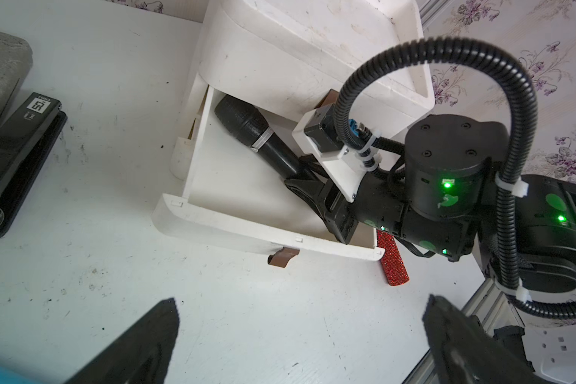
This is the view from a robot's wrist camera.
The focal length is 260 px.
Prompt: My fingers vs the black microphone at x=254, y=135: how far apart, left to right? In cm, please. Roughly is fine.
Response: left by 5 cm

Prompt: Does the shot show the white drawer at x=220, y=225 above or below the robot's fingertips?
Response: above

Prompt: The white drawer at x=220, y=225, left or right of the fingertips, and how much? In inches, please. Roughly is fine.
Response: left by 3 in

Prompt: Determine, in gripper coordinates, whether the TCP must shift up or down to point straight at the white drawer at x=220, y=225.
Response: down

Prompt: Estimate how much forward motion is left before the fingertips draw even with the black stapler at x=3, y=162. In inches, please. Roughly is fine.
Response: ~6 in

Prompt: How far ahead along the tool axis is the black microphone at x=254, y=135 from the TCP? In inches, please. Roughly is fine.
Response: ~8 in

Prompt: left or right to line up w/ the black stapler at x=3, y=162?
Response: left

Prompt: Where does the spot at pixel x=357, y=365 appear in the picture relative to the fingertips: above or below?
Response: below

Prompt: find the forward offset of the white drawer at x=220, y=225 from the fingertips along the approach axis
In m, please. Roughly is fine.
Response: ~0.11 m

